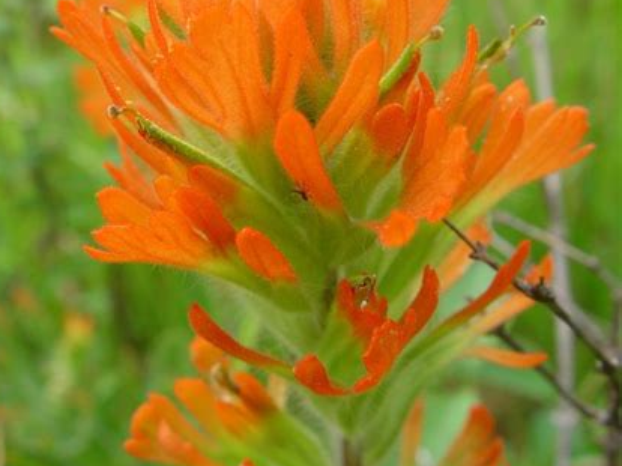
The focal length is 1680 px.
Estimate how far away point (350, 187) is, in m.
0.181
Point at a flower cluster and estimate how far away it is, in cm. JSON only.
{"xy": [313, 197], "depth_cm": 17.4}
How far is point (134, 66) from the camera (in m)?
0.184
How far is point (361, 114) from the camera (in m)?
0.171
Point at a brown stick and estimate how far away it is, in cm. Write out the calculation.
Position in the image: (550, 304)
Edges: (442, 220), (621, 364)
Span in pixels = √((621 − 442)² + (364 − 220)²) = 230 px
True span ≈ 2.8 cm
Distance = focal length × true span / span in pixels = 1680 × 2.8 / 230 = 20.5 cm
